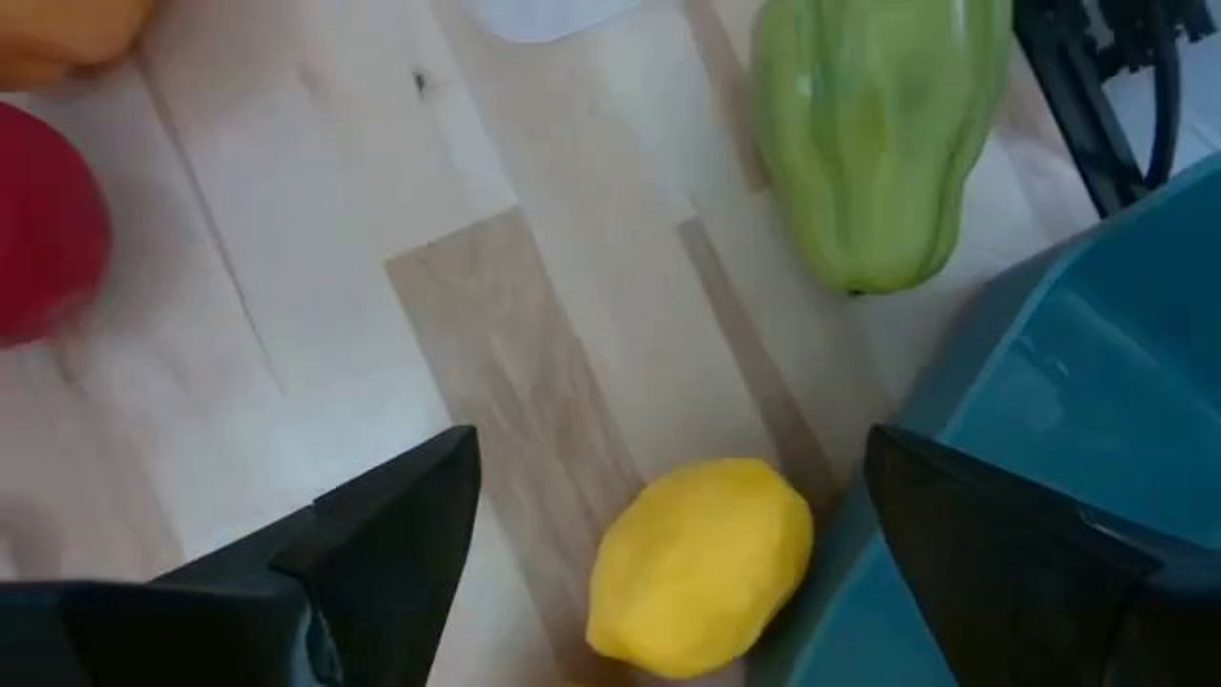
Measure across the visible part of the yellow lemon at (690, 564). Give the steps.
Physical span ≈ 4.6 cm
Endpoints: (624, 512), (767, 624)
Span in pixels = √((767 − 624)² + (624 − 512)²) = 182 px
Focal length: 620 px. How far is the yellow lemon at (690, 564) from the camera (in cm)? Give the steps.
Depth = focal length × physical span ÷ span in pixels = 620 × 4.6 ÷ 182 = 15.7 cm
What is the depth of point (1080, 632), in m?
0.063
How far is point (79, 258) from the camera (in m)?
0.153
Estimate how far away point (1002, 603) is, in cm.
7.4
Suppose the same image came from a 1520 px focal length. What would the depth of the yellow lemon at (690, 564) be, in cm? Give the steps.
Depth = focal length × physical span ÷ span in pixels = 1520 × 4.6 ÷ 182 = 38.4 cm
